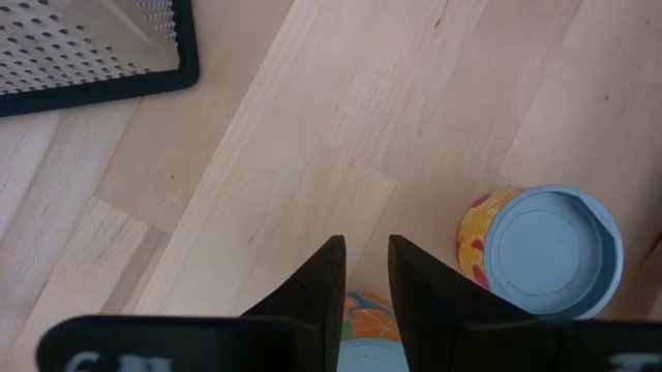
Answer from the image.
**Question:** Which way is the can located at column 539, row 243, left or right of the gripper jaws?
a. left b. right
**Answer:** b.

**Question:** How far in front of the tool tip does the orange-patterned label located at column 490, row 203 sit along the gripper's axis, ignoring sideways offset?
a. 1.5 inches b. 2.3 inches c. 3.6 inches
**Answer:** b.

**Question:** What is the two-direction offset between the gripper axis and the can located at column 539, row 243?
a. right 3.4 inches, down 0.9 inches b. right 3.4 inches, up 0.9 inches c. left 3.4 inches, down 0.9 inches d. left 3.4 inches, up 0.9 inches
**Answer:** a.

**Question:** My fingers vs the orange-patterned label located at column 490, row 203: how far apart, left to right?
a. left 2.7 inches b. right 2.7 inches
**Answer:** b.

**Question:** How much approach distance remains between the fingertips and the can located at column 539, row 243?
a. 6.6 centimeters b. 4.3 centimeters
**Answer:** b.

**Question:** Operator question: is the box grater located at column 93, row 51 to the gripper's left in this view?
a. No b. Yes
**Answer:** b.

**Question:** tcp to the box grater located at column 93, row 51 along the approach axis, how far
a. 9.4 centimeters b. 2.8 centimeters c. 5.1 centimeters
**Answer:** c.

